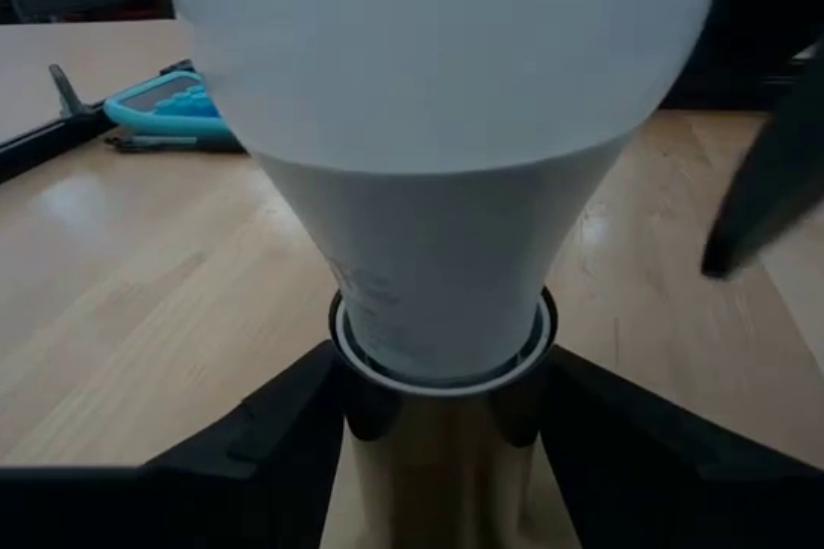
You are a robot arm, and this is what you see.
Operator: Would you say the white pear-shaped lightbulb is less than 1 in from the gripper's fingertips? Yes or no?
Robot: no
